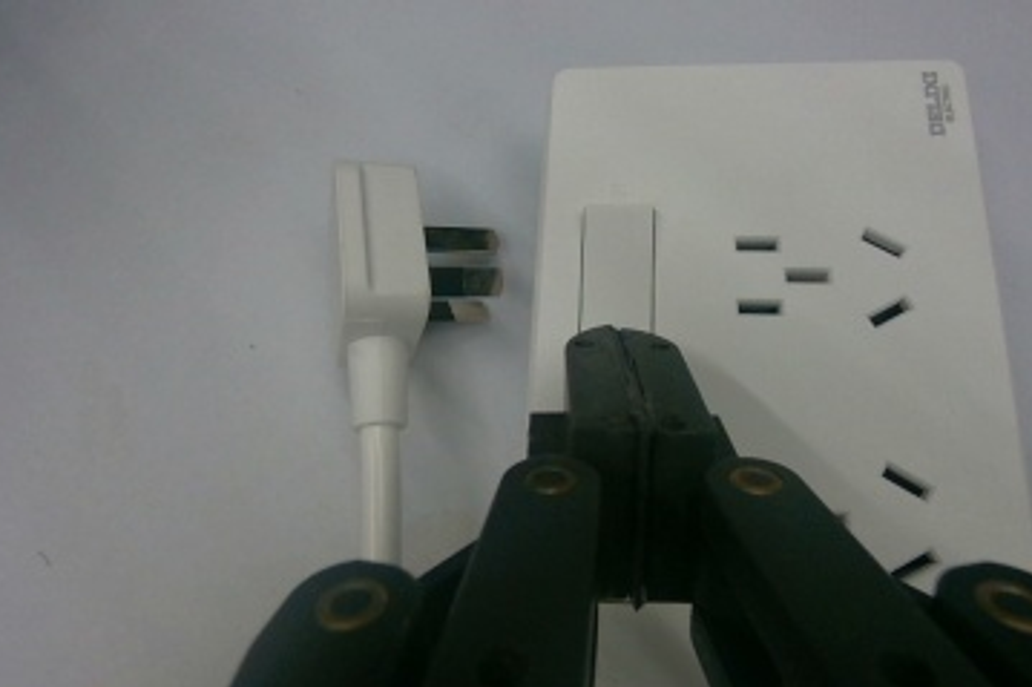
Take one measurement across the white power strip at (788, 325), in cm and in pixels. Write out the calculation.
Real size ≈ 8.3 cm
Edges: (534, 331), (1002, 321)
Size in the image = √((1002 − 534)² + (331 − 321)²) = 468 px
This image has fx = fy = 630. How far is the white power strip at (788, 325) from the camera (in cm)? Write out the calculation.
Distance = focal length × real size ÷ size in the image = 630 × 8.3 ÷ 468 = 11.2 cm
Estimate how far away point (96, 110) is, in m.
0.174
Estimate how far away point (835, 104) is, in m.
0.124
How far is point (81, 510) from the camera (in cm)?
14.2
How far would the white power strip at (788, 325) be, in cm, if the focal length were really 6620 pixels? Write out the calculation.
Distance = focal length × real size ÷ size in the image = 6620 × 8.3 ÷ 468 = 117.4 cm
